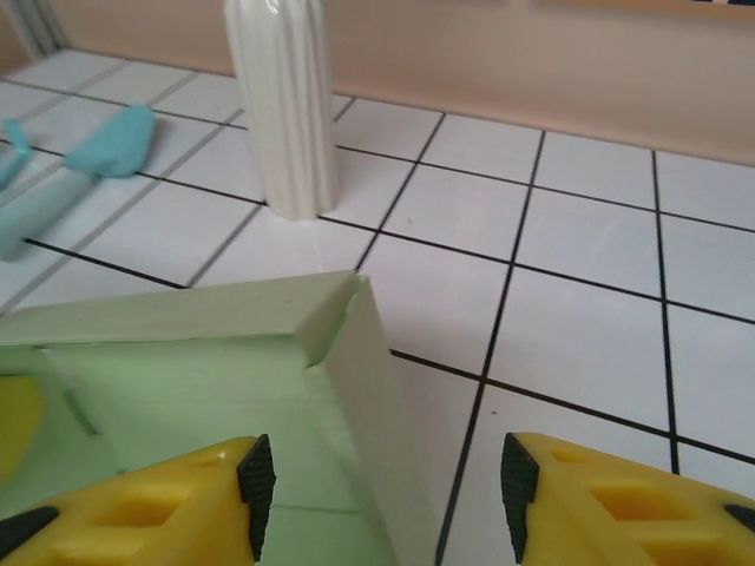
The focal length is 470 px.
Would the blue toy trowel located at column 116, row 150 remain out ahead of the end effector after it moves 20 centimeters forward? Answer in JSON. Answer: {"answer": true}
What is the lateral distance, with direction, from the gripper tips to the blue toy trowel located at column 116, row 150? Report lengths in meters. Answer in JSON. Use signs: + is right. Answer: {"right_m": -0.231}
